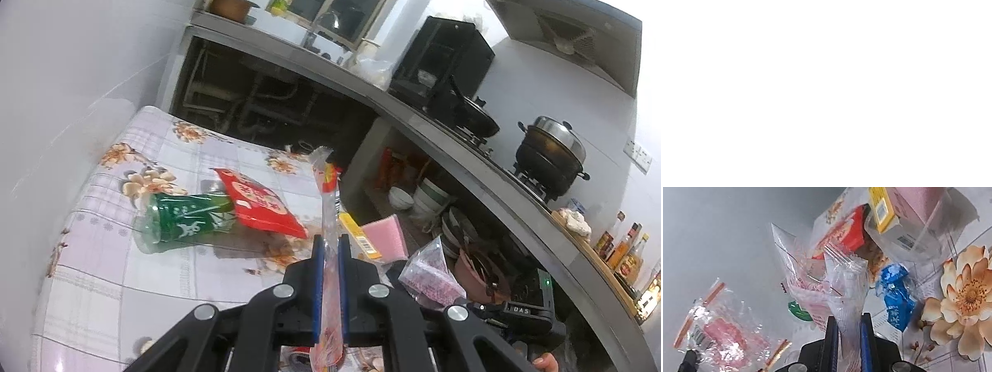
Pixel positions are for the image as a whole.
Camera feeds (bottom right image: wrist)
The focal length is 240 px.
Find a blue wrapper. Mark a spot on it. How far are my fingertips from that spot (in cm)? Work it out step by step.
Where the fingertips would meet: at (849, 332), depth ≈ 12.9 cm
Blue wrapper: at (896, 296), depth ≈ 26.7 cm
Ahead = object depth - fingertip depth = 26.7 - 12.9 = 13.8 cm
Right of the fingertips ≈ 5.4 cm
Down from the fingertips ≈ -0.2 cm
Total distance = √(ahead² + right² + down²) = √(13.8² + 5.4² + (-0.2)²) = 14.8 cm
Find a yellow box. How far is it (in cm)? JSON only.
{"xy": [882, 202], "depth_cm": 27.8}
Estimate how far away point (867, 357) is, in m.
0.087
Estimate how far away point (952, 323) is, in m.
0.212
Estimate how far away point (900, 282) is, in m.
0.279
